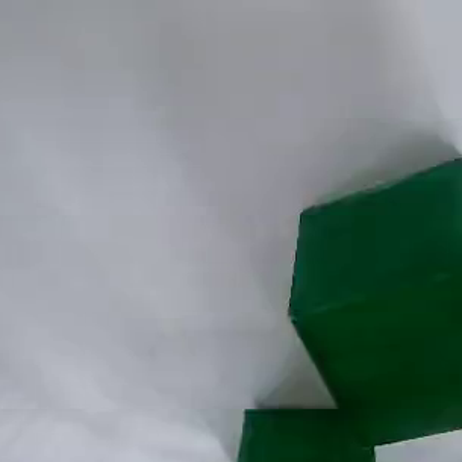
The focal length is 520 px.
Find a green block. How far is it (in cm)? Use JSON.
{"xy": [408, 308], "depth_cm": 6.4}
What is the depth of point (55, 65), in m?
0.068
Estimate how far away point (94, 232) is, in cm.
8.5
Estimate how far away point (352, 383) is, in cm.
7.3
